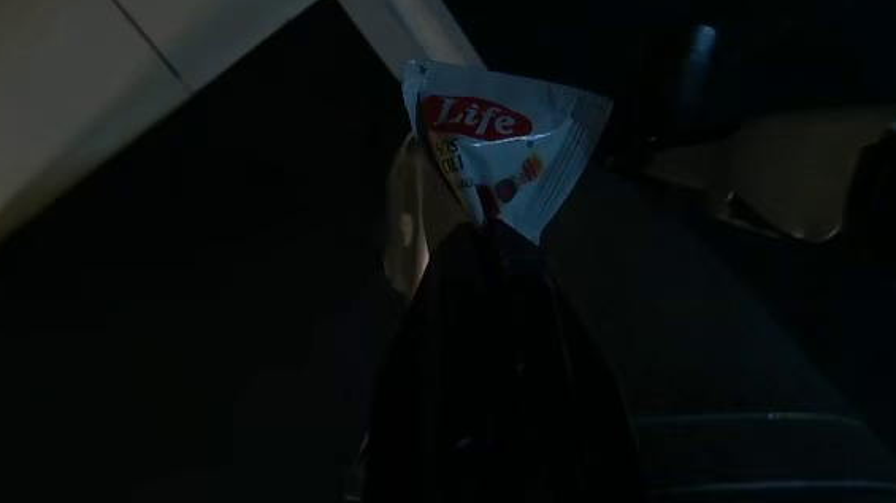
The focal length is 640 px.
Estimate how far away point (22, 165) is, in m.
0.516
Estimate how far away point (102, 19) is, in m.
0.497
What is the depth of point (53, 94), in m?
0.506
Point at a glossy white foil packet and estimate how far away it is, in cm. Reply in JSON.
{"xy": [500, 149], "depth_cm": 11.8}
